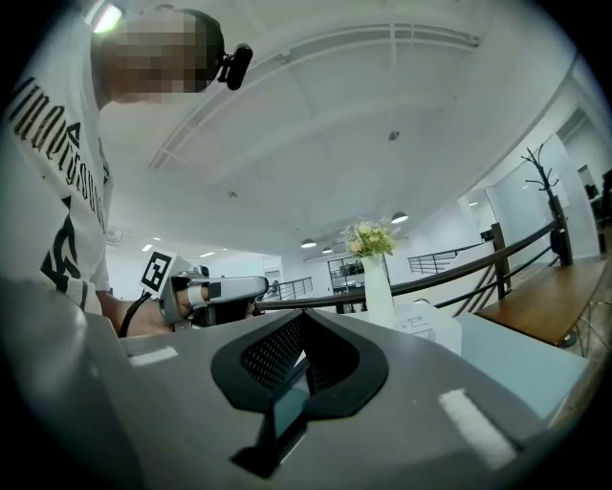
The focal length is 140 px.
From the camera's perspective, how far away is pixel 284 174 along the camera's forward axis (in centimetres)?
304.3

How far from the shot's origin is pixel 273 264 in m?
5.99

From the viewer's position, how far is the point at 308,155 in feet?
8.80

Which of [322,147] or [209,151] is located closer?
[209,151]

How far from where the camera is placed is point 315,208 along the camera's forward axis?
4.37 metres

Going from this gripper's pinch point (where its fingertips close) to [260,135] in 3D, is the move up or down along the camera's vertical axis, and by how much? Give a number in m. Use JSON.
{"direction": "up", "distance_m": 1.811}

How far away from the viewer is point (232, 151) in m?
2.21

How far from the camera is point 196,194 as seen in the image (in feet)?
8.36

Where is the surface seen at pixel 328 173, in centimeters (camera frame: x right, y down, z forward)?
(50.3, -153.7, 321.0)

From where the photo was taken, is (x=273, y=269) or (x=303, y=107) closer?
(x=303, y=107)

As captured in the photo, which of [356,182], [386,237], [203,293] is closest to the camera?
[203,293]

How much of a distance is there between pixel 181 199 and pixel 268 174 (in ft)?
6.26

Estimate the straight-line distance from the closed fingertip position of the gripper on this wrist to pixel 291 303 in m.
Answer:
1.18

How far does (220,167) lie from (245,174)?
536 mm

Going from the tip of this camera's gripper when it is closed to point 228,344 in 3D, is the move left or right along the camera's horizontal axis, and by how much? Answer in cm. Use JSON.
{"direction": "left", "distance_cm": 3.2}

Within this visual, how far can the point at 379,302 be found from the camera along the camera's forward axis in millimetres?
441

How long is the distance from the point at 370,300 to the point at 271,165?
3012mm

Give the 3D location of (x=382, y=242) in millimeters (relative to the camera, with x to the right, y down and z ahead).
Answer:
(251, 12, 453)

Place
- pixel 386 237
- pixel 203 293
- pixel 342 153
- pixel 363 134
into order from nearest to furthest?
pixel 203 293 → pixel 386 237 → pixel 363 134 → pixel 342 153

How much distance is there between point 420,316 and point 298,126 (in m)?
2.80

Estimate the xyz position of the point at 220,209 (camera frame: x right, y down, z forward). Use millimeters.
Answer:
(-2086, -721, 3143)

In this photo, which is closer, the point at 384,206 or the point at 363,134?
the point at 363,134

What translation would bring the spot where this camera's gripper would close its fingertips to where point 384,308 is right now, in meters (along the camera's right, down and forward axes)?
(0.272, 0.184, 0.324)

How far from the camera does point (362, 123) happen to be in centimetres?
209.2

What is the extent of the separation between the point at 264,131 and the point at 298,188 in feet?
5.37

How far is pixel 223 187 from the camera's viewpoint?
2.91 meters

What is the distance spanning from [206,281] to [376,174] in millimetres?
4092
